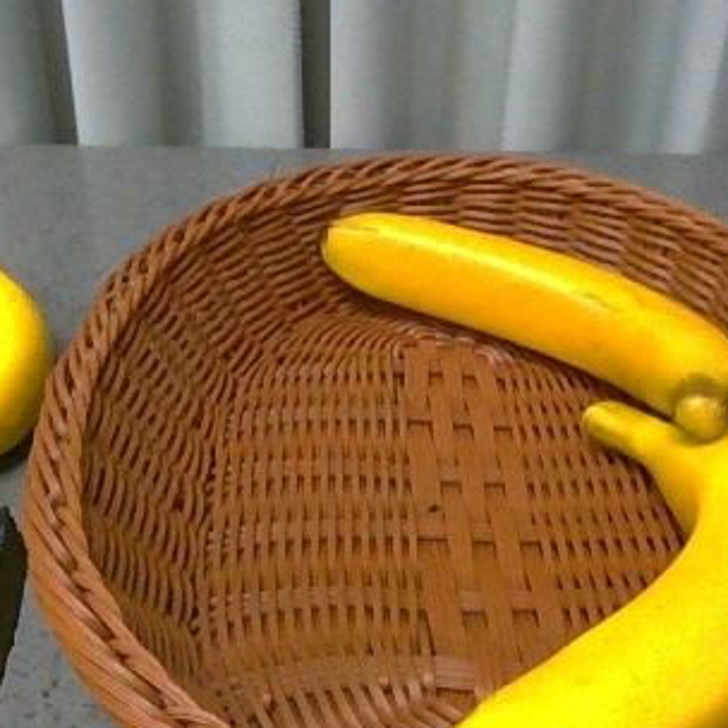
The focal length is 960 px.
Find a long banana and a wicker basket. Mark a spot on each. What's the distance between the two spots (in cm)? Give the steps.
Long banana: pixel (554, 302), depth ≈ 36.5 cm
Wicker basket: pixel (319, 511), depth ≈ 31.9 cm
Offset in the image plane ≈ 11.5 cm
Depth offset = 36.5 - 31.9 = 4.6 cm
Distance = √(offset in the image plane² + depth offset²) = √(11.5² + 4.6²) = 12.4 cm
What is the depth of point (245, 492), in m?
0.326
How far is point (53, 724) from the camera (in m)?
0.261
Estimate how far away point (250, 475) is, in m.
0.334
